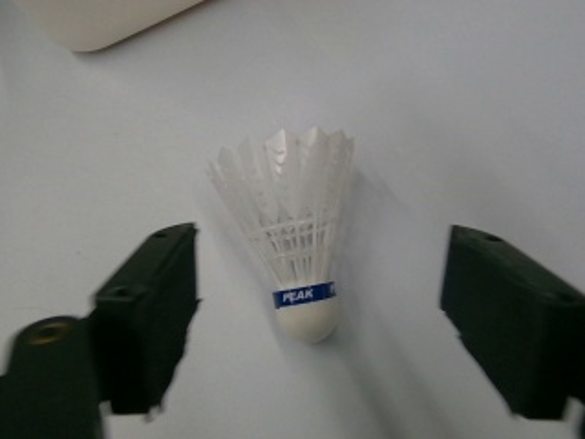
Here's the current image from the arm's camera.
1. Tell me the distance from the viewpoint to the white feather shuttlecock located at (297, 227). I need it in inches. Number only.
6.5
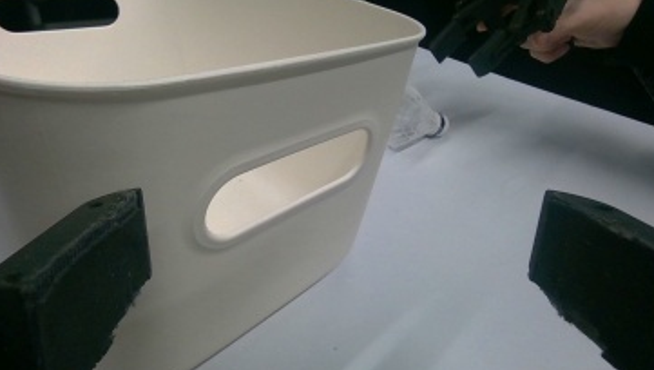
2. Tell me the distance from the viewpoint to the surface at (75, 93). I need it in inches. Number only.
3.4
